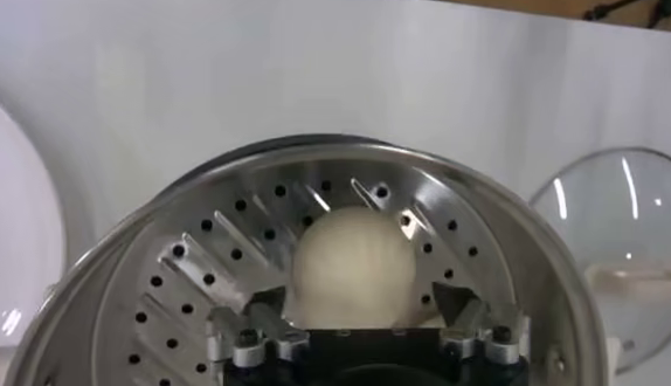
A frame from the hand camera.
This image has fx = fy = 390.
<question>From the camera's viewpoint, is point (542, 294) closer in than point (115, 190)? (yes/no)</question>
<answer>yes</answer>
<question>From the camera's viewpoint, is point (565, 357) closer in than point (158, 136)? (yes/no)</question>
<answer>yes</answer>
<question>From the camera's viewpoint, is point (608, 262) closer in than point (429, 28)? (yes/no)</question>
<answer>no</answer>
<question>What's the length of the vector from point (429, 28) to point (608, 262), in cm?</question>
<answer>34.4cm</answer>
